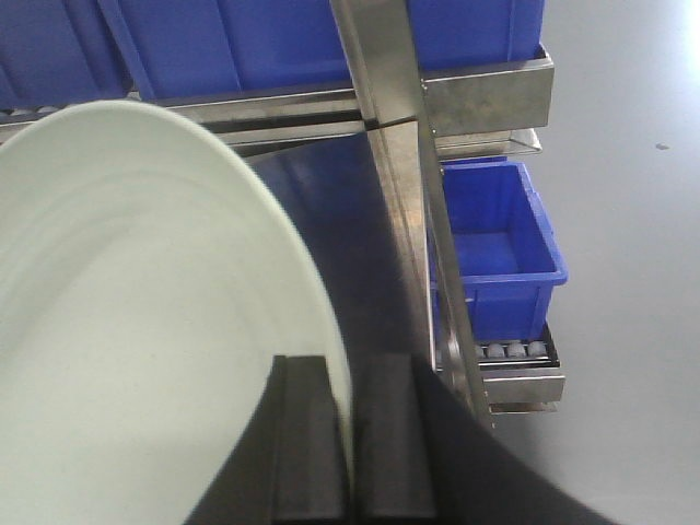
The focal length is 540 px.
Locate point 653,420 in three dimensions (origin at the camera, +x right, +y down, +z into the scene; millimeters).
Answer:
(603, 347, 1074)

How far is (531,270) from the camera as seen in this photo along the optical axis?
1101 mm

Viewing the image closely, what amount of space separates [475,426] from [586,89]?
2.108 metres

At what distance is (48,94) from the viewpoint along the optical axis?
0.685m

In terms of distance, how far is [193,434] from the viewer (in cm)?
15.2

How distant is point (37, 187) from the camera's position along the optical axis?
0.169 metres

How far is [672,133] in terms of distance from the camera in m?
1.638

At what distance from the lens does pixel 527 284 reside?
36.75 inches

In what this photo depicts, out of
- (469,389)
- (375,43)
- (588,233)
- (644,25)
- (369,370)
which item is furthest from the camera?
(644,25)

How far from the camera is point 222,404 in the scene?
148 millimetres

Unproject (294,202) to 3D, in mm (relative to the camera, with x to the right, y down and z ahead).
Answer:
(-50, -39, 484)

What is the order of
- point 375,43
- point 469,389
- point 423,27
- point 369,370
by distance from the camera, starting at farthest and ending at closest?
point 469,389 → point 423,27 → point 375,43 → point 369,370

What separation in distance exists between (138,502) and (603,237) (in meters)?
1.464

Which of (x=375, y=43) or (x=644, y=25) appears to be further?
(x=644, y=25)

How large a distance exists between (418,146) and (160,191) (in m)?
0.371

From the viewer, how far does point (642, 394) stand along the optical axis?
3.659ft

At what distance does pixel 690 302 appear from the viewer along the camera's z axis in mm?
1224

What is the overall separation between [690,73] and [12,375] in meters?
2.181

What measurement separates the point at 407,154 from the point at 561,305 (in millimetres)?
968

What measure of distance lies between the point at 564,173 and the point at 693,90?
22.24 inches

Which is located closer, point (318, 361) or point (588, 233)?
point (318, 361)

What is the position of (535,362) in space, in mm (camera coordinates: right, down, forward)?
(350, 220, 1018)

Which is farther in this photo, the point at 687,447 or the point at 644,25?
the point at 644,25
